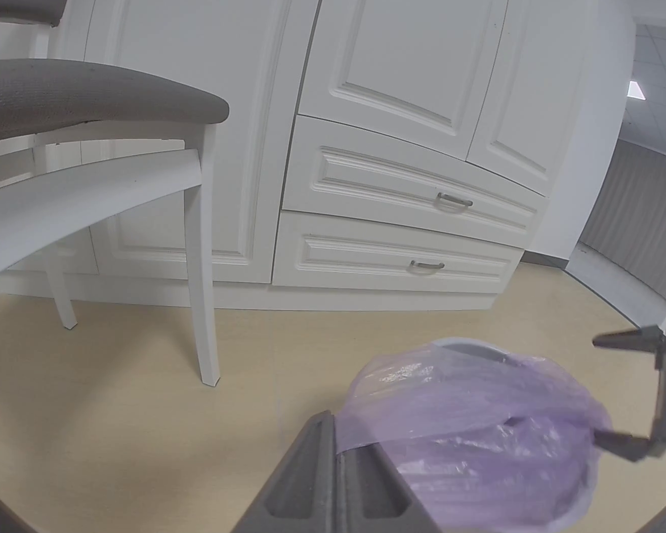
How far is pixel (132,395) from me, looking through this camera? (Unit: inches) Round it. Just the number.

14

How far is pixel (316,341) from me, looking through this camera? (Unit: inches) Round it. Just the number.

23

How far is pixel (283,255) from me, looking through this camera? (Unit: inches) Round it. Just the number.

22

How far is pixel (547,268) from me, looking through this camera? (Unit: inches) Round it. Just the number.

68

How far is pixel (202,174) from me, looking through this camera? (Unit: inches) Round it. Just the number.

10

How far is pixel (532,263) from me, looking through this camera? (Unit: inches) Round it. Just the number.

67

